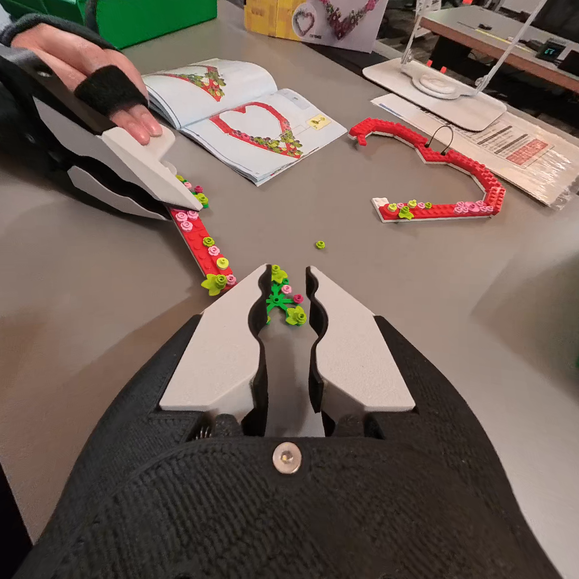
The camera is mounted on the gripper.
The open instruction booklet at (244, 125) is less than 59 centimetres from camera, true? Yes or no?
Yes
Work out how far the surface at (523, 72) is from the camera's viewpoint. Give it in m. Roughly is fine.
It's about 1.16 metres away.
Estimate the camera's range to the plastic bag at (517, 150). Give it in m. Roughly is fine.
0.35 metres or so.
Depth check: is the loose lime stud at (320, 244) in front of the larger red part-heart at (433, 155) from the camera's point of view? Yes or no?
Yes
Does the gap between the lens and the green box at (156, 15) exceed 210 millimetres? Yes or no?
Yes
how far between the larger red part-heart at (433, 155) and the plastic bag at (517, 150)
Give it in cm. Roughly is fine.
About 16 centimetres, straight-line.
